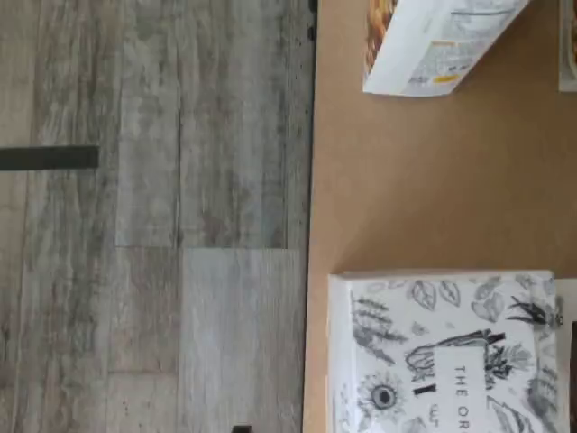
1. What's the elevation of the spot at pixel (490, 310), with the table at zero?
Roughly 0.184 m
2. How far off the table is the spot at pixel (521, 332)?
Roughly 0.185 m
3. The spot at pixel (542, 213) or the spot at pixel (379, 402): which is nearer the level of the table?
The spot at pixel (542, 213)
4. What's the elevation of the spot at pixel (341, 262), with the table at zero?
Roughly 0.000 m
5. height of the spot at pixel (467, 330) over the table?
Roughly 0.184 m
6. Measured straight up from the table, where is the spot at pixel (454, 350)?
Roughly 0.185 m
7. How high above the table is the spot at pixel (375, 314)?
Roughly 0.182 m
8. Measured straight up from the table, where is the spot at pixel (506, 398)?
Roughly 0.186 m
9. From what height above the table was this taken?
Roughly 0.352 m
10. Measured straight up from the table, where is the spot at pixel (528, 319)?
Roughly 0.184 m
